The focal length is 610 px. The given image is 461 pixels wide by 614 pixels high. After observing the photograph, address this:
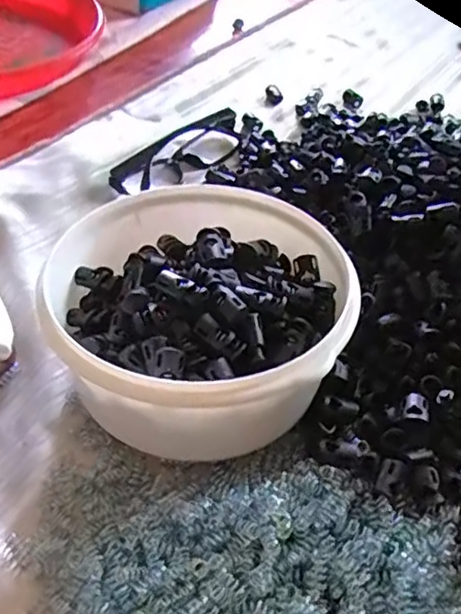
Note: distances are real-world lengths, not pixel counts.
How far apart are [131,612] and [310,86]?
51.2 centimetres

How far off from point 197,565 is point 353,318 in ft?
0.448

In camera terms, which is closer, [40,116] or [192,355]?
[192,355]

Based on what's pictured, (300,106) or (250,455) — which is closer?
(250,455)

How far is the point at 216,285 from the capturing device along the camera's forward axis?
30.9 centimetres

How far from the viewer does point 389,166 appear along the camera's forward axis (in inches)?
16.01

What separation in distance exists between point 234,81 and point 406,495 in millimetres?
454

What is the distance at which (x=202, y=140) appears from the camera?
52.2 centimetres

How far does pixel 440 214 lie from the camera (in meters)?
0.363

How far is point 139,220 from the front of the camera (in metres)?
0.367

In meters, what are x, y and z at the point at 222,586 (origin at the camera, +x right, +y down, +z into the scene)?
(-0.003, 0.123, 0.263)

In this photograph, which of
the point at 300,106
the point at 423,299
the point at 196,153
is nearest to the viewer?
the point at 423,299

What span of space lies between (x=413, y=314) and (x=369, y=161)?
0.134m

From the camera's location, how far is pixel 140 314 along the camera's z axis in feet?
0.984

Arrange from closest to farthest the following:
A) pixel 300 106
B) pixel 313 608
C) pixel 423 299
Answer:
pixel 313 608
pixel 423 299
pixel 300 106

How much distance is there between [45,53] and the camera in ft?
1.990

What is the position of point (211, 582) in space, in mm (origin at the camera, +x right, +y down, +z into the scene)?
(-8, 122, 265)

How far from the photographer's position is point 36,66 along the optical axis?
59.0 centimetres

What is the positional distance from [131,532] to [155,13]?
596mm

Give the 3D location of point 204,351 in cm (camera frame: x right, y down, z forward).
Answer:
(-1.2, 2.1, 29.0)

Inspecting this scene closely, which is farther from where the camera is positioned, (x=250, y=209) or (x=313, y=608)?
(x=250, y=209)

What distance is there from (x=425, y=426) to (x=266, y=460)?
0.085 m

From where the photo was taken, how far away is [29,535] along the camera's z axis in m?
0.295
